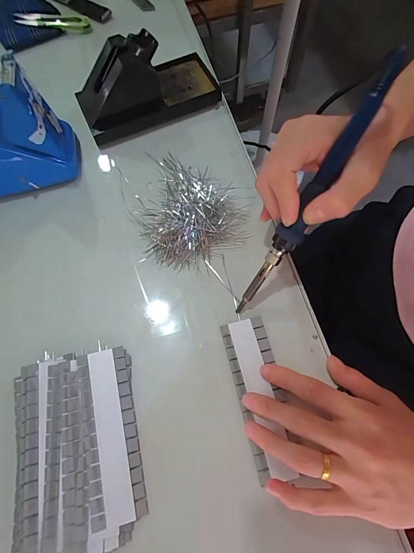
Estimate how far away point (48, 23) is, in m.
0.41
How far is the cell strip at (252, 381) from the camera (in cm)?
25.3
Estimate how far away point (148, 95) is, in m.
0.31
